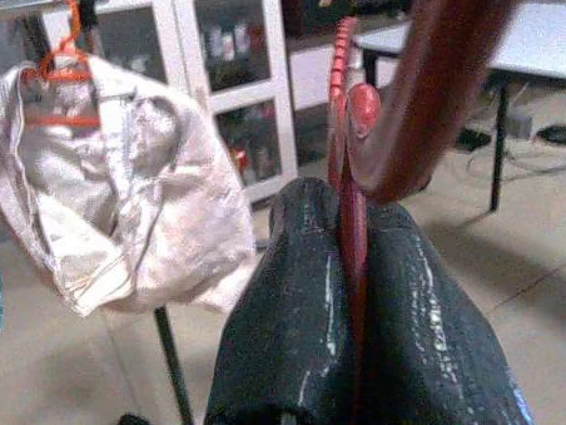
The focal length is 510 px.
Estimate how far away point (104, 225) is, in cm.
66.7
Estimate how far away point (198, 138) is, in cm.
68.3
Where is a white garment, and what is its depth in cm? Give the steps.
Position in the image: (94, 188)
Opposite edges: (16, 237), (220, 140)
Apparent span = sqrt((220 - 16)**2 + (237 - 140)**2) = 226 px
Real span ~ 28.5 cm
Depth = focal length * real span / apparent span = 510 * 28.5 / 226 = 64.3 cm
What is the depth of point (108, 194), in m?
0.653
